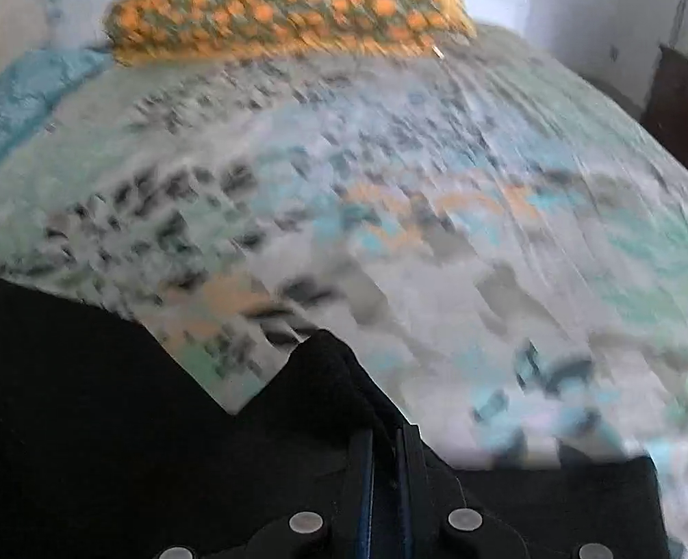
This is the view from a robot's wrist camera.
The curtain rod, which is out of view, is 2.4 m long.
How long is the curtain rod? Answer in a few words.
2.4 m
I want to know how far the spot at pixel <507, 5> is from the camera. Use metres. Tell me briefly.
The spot at pixel <507, 5> sits about 1.796m away.
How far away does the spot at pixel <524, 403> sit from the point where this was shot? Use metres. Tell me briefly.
Around 0.263m.
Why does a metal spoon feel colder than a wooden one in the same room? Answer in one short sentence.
Metal conducts heat away from your hand faster than wood does.
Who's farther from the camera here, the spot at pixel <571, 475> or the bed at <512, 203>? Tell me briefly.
It would be the bed at <512, 203>.
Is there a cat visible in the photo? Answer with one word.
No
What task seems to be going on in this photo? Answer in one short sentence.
The gripper seems to be moving over a bed, perhaps to tidy it, but the exact task isn't clear.
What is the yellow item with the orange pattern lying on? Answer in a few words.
On the patterned bed sheet
